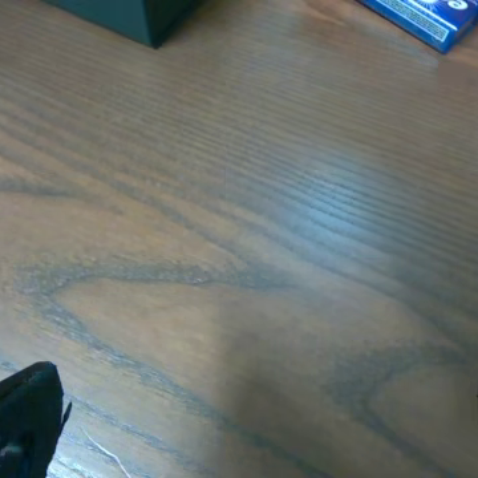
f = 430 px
Approach-axis distance from fingertips to the blue snack packet at x=437, y=20, please. (Unit: inches) Tell me briefly.
About 8.5 in.
Report the horizontal and vertical correction that brings the gripper in line with the blue snack packet at x=437, y=20. (Unit: inches) Answer in a sentence.
Move 4.0 in to the right and 3.3 in up.
